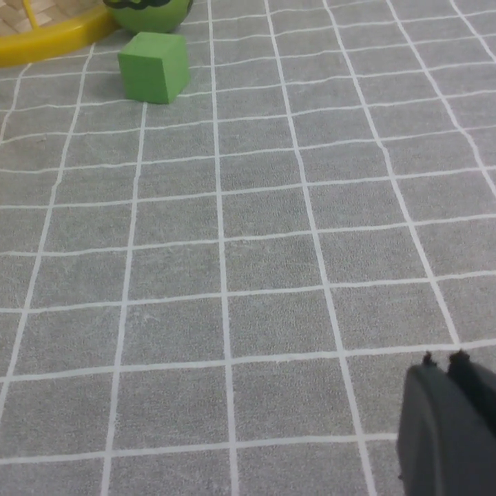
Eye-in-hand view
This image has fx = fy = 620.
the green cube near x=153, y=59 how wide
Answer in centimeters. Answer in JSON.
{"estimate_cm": 4.9}
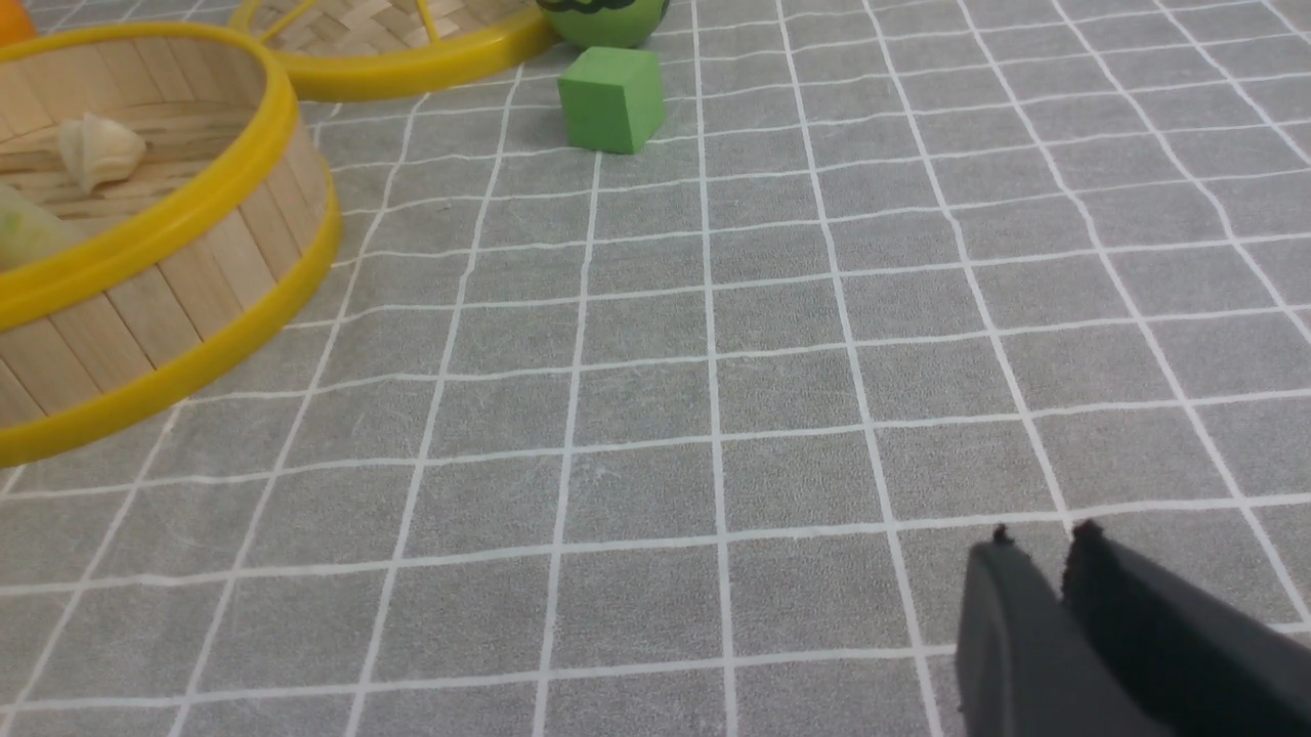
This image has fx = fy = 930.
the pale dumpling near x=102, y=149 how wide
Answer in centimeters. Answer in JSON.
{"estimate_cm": 3.5}
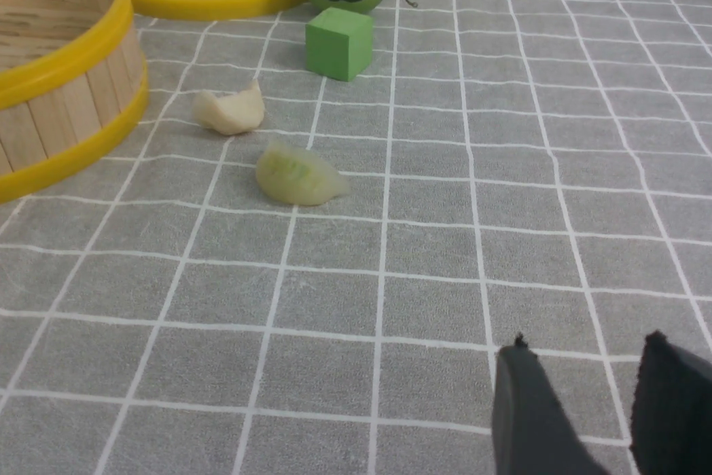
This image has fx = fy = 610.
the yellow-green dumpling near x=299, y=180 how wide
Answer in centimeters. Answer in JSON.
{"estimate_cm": 3.0}
